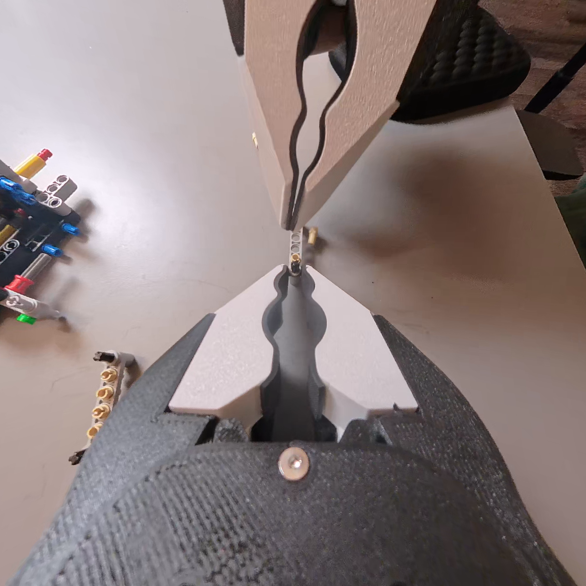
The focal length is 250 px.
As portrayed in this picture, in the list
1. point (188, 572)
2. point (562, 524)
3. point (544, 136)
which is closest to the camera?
point (188, 572)

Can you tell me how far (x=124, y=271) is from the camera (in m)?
0.156

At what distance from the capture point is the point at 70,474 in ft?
0.397

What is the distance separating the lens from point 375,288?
164 mm

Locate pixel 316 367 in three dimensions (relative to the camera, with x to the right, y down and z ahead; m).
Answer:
(0.007, 0.022, 0.075)

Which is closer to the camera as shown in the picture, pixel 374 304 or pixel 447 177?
pixel 374 304

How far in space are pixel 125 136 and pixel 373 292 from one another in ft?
0.704

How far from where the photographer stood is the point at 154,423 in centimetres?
6.1

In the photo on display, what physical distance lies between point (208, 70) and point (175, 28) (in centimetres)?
6.5

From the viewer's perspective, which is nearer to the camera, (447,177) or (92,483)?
(92,483)

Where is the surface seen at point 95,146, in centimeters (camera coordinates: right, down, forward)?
(-14.3, -10.6, 18.5)

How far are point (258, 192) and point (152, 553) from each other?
18.3 centimetres

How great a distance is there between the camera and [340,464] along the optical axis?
50 millimetres

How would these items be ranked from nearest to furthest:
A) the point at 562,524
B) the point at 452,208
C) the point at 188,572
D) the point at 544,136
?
the point at 188,572
the point at 562,524
the point at 452,208
the point at 544,136

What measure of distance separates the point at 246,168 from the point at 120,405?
174 mm

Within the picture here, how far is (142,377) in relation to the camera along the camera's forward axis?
72mm

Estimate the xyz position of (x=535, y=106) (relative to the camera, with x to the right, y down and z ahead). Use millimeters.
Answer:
(534, -409, 543)

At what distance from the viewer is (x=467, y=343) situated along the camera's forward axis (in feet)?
0.512

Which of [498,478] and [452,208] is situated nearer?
[498,478]

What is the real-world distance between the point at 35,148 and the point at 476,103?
36.0 cm

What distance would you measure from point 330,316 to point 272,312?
2.3 cm

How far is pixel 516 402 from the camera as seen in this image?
14.6 cm

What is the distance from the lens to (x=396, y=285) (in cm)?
16.6
